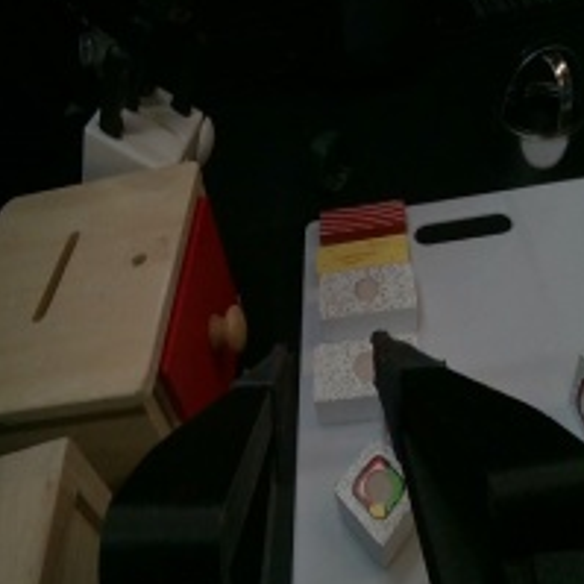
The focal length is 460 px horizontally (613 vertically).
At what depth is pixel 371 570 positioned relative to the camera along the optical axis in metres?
0.250

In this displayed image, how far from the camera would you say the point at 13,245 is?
314mm

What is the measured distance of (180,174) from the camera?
31.7cm

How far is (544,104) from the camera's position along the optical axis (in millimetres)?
383

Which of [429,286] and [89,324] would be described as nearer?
[89,324]

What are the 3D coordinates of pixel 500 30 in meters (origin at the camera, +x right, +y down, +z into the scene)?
(0.258, -0.243, 0.548)

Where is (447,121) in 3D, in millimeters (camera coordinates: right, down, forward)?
(162, -133, 468)

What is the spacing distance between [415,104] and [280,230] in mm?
198

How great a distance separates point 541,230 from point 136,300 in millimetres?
305

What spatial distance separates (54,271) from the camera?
0.288 m

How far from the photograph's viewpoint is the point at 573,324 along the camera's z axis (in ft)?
0.993

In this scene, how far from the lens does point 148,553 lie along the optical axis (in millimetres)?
71

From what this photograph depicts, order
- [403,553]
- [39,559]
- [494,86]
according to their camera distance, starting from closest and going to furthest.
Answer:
[39,559] → [403,553] → [494,86]

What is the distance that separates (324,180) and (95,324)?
254mm

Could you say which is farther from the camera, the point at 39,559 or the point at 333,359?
the point at 333,359

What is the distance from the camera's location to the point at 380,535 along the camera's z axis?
238 millimetres

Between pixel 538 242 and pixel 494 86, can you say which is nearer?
pixel 538 242

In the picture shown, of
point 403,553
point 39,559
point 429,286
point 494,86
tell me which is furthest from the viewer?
point 494,86

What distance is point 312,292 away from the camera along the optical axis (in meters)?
0.376

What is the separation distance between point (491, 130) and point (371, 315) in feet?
0.745

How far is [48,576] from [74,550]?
0.057 ft

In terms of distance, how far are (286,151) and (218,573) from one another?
45.3cm

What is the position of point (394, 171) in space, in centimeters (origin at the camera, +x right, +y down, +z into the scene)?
(10.0, -8.8, 44.0)
